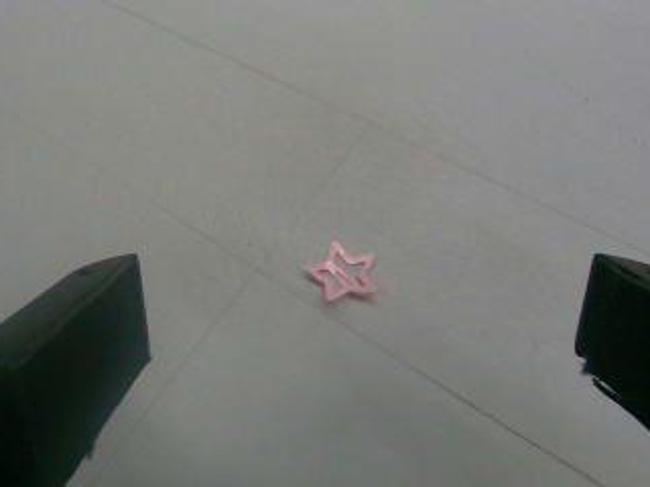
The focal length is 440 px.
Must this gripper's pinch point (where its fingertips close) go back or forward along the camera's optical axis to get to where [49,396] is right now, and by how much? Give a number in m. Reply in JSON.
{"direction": "back", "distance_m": 0.051}

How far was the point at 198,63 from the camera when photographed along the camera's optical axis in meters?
0.24

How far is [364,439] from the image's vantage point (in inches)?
6.21

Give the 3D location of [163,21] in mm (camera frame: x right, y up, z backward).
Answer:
(-96, 132, -259)

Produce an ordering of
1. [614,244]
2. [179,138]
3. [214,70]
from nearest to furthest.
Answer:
[614,244] < [179,138] < [214,70]

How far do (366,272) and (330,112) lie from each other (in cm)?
9.0

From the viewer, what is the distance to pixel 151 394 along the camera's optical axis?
0.17 m

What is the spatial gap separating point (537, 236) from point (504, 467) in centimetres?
9.4

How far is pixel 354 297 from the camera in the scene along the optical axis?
181 mm

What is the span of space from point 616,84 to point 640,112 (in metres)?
0.02

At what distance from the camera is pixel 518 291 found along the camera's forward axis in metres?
0.18

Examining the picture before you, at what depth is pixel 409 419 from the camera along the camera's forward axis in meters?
0.16

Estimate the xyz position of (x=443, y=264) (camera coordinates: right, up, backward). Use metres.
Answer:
(0.050, -0.009, -0.186)

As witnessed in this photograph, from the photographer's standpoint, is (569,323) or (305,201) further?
(305,201)

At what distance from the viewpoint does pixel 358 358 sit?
17.0 centimetres

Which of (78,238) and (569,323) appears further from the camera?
(78,238)

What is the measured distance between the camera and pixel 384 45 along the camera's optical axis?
9.58 inches

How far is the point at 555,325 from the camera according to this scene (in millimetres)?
174

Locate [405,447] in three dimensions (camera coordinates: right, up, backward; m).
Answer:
(0.028, -0.072, -0.156)

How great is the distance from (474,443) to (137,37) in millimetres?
268

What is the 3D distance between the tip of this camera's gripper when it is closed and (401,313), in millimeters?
72

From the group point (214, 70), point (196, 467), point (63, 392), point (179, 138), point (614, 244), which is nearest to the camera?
point (63, 392)

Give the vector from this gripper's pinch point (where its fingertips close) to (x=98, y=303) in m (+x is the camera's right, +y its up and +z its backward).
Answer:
(-0.046, -0.004, 0.038)

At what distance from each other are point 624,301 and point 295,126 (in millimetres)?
171

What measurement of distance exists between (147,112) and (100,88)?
3.5cm

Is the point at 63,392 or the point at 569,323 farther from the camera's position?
the point at 569,323

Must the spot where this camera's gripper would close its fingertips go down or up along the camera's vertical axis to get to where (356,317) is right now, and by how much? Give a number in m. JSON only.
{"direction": "down", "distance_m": 0.023}
